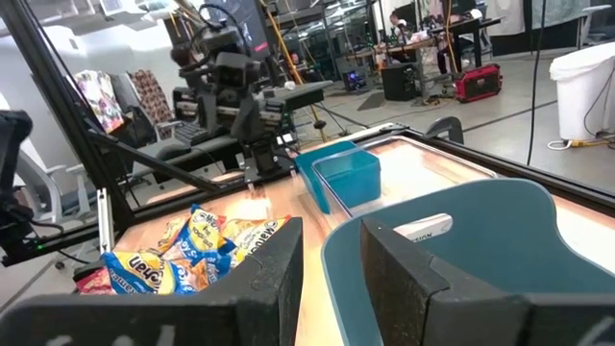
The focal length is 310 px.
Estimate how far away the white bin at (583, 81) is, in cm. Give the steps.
Real size ≈ 63.1 cm
Edges: (581, 49), (581, 139)
Apparent size = 139 - 49 = 90 px
Depth = focal length · real size / apparent size = 310 · 63.1 / 90 = 217.3 cm
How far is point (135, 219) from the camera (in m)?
0.734
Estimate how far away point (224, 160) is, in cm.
107.1
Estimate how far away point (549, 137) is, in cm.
240.8
